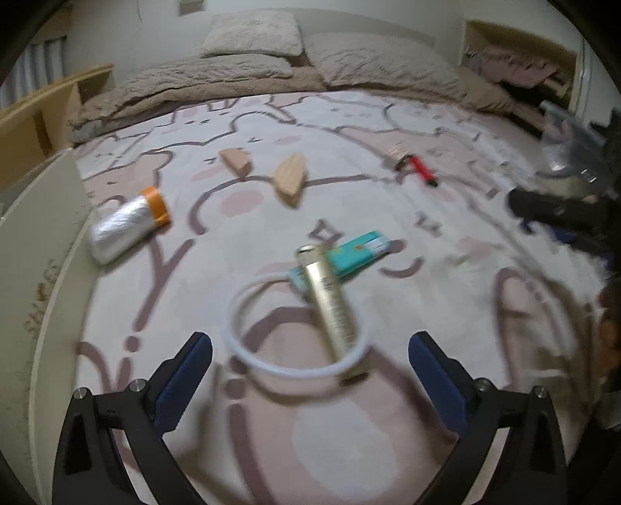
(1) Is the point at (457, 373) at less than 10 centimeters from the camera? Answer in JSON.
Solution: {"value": true}
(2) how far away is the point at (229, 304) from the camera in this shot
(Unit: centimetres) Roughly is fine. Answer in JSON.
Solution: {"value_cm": 15}
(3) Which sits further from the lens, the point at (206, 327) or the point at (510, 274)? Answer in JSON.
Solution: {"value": "point at (510, 274)"}
